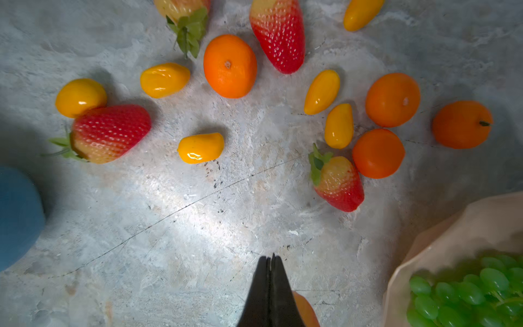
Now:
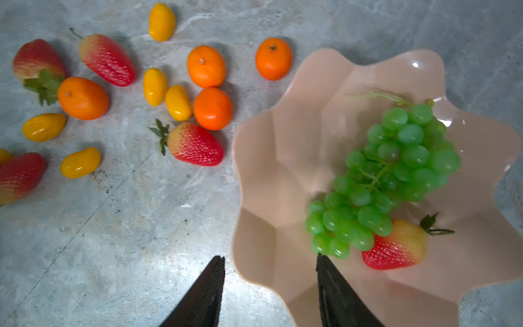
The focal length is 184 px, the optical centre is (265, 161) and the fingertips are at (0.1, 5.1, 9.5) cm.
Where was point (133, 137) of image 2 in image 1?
[264, 136]
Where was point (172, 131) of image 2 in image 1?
[328, 162]
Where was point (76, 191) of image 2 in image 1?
[179, 171]
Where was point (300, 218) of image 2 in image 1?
[401, 289]
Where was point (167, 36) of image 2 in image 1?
[358, 27]
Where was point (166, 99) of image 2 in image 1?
[329, 115]
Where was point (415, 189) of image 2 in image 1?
out of view
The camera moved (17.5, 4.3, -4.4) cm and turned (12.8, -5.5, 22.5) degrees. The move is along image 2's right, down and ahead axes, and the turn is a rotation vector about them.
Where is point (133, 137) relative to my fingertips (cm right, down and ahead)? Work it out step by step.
In image 1: (264, 136)
Lens distortion: small
Without the rotation = (264, 136) rotated by (-12.8, 5.5, -22.5) degrees = (280, 175)
Disparity in x = 280 - 133 = 147 px
Pixels from centre = 280 - 265 = 15 px
Depth = (focal length · move right - pixels from centre · move ahead) / disparity = (184 · 17.5 - 15 · (-4.4)) / 147 = (3220 - (-66)) / 147 = 3286 / 147 = 22.4 cm
Right of the camera ≈ -16.2 cm
Down from the camera ≈ -2.7 cm
From the fingertips = (right, down, depth) - fingertips = (-16.2, -2.7, 22.4) - (0.1, 5.1, 9.5) = (-16.3, -7.8, 12.9) cm
Between the fingers? no
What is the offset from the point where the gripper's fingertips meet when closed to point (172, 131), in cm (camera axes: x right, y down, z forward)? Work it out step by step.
In image 1: (328, 162)
Lens distortion: small
Without the rotation = (328, 162) rotated by (-12.8, 5.5, -22.5) degrees = (352, 174)
Disparity in x = 352 - 172 = 180 px
Pixels from centre = 352 - 265 = 87 px
Depth = (focal length · move right - pixels from centre · move ahead) / disparity = (184 · 17.5 - 87 · (-4.4)) / 180 = (3220 - (-382.8)) / 180 = 3602.8 / 180 = 20.0 cm
Right of the camera ≈ -10.2 cm
Down from the camera ≈ -3.1 cm
From the fingertips = (right, down, depth) - fingertips = (-10.2, -3.1, 20.0) - (0.1, 5.1, 9.5) = (-10.3, -8.2, 10.5) cm
Between the fingers? no
